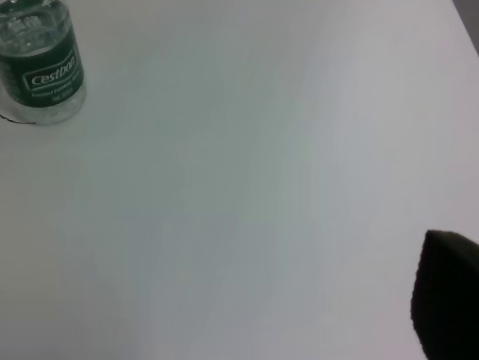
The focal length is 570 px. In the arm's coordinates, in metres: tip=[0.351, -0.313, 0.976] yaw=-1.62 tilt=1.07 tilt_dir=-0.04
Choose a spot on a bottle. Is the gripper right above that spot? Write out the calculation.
Bottle: pixel (31, 52)
Spot straight below the gripper: below the picture
Gap right in the picture ~ -0.101 m
Gap up in the picture ~ 0.234 m
Picture right, in the arm's axes = (cos(yaw), sin(yaw)) = (cos(-1.62), sin(-1.62)) = (-0.049, -0.999)
Picture up, in the arm's axes = (-sin(yaw), cos(yaw)) = (0.999, -0.049)
Move = gap right * picture right + gap up * picture up = -0.101 * (-0.049, -0.999) + 0.234 * (0.999, -0.049) = (0.239, 0.089) m
Target = tip + move = (0.351, -0.313) + (0.239, 0.089) = (0.590, -0.224) m
Distance to move = sqrt(0.239**2 + 0.089**2) = 0.255 m
Lined up (within 0.02 m)? 0.255 >= 0.02, so no
